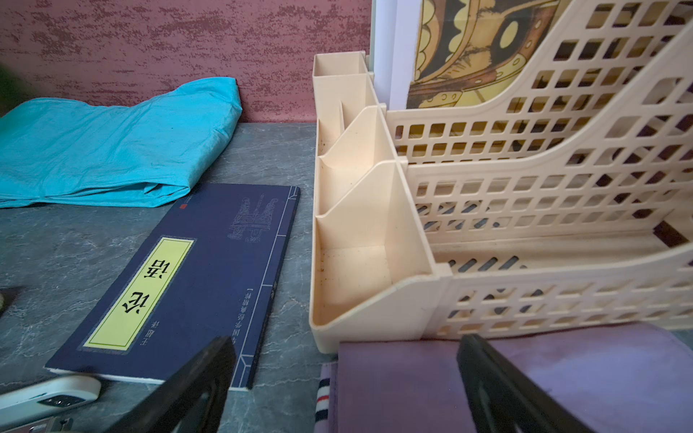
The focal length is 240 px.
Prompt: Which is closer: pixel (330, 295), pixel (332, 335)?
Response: pixel (332, 335)

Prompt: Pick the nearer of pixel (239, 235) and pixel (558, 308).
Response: pixel (558, 308)

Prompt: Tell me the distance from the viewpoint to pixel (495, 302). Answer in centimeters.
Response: about 13.5 centimeters

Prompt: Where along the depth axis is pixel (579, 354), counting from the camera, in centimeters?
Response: about 14.3 centimeters

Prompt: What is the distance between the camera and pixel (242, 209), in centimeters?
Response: about 27.2 centimeters

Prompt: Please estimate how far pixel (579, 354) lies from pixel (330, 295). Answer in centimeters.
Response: about 16.2 centimeters

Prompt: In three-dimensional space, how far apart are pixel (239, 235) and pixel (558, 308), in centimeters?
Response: about 25.9 centimeters

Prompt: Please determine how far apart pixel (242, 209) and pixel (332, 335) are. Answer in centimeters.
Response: about 17.9 centimeters

